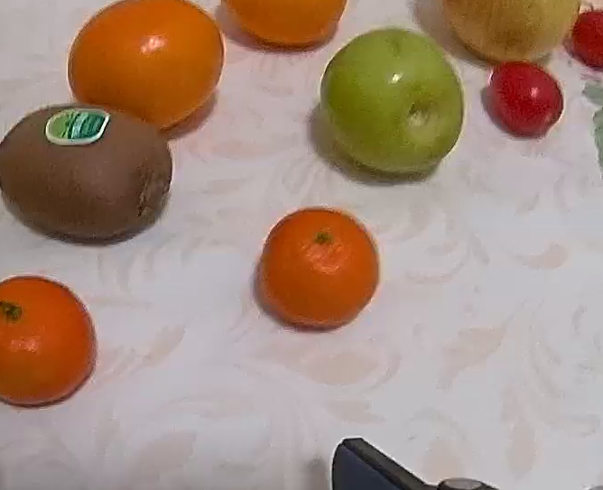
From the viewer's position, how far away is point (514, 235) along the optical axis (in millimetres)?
244

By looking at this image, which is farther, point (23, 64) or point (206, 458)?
point (23, 64)

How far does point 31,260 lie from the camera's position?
0.22 metres

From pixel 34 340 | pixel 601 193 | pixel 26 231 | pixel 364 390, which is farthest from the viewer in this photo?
pixel 601 193

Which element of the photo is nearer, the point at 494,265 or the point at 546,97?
the point at 494,265

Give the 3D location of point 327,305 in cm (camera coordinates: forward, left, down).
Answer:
(19.9, -0.8, 1.8)

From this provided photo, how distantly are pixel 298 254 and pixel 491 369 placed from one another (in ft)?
0.24

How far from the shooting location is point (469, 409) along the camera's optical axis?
0.655ft

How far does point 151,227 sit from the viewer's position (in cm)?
23.4

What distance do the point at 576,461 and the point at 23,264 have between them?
0.20 m

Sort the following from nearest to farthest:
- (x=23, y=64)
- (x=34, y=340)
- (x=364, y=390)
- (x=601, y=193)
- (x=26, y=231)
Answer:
(x=34, y=340) < (x=364, y=390) < (x=26, y=231) < (x=601, y=193) < (x=23, y=64)

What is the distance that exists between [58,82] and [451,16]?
0.18 meters

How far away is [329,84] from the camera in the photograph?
23.9 centimetres

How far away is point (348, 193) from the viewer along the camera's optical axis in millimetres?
251

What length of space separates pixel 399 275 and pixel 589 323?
0.07 meters

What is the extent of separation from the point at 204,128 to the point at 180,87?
0.03 meters

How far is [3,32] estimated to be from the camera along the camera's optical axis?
308mm

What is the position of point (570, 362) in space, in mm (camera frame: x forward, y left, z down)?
(213, -92, 37)

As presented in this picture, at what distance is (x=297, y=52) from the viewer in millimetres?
304

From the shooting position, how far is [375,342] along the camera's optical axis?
0.694ft

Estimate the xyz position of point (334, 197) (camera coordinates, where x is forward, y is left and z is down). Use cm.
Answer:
(25.0, -1.2, -1.8)

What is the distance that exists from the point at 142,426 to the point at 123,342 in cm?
3.0

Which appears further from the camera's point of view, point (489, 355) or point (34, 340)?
point (489, 355)
